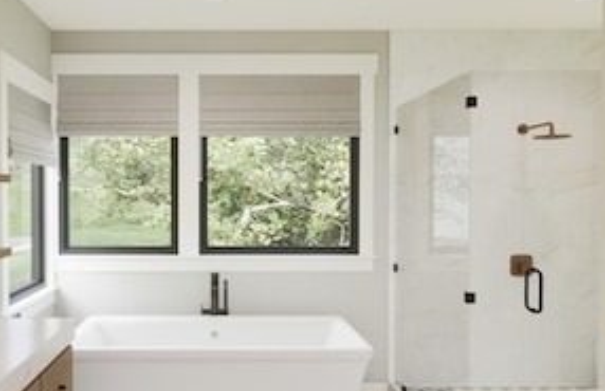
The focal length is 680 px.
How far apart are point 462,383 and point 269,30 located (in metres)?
2.72

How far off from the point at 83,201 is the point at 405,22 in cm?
252

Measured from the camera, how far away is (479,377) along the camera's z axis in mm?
4585

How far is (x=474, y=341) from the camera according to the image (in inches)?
180

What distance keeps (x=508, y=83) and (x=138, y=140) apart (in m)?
2.52

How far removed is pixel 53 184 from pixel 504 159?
9.98 ft

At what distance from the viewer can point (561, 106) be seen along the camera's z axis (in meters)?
4.77

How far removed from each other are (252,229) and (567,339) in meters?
2.24

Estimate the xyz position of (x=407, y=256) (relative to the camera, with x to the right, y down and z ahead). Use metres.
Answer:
(0.70, 0.43, 4.75)

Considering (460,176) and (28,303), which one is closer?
(28,303)

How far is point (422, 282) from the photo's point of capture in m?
4.66

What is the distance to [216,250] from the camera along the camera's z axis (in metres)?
4.77

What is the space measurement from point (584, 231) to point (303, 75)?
217cm

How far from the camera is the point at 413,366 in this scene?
187 inches

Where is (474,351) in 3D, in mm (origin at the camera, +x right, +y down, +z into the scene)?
(1109, 1033, 4560)

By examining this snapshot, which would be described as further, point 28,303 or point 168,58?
point 168,58

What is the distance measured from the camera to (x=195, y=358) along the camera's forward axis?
3.52 m

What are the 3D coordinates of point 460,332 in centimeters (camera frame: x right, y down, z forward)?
(101, 91, 456)

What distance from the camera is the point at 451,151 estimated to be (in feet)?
15.0

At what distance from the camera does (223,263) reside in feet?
15.4
